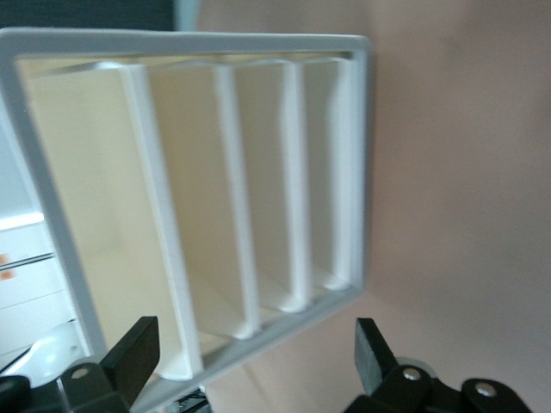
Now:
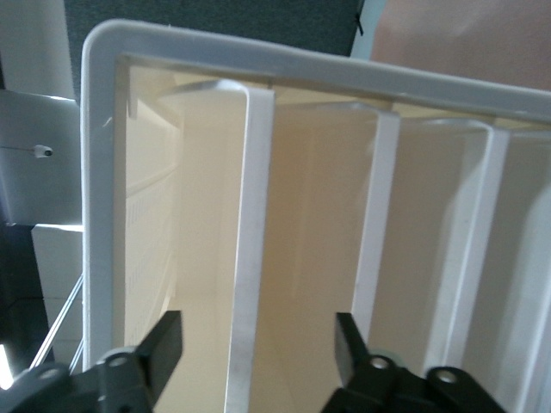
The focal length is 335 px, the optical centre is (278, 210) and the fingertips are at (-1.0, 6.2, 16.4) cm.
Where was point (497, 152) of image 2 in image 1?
[297, 77]
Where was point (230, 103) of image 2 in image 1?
[110, 77]
